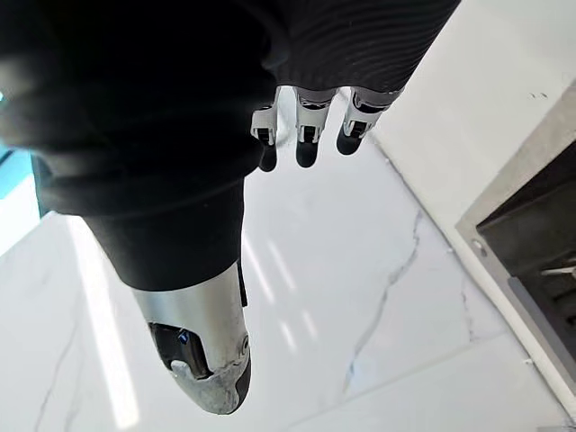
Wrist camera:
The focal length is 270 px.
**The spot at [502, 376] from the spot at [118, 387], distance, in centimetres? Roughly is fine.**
Roughly 69 centimetres.

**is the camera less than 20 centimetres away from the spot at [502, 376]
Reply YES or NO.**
NO

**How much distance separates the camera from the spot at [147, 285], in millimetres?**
I'd estimate 62 millimetres.

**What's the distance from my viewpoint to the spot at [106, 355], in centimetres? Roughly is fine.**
55 centimetres, roughly.

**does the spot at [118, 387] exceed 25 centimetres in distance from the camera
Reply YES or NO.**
YES

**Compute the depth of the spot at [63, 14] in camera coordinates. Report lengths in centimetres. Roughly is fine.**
Close to 4 centimetres.

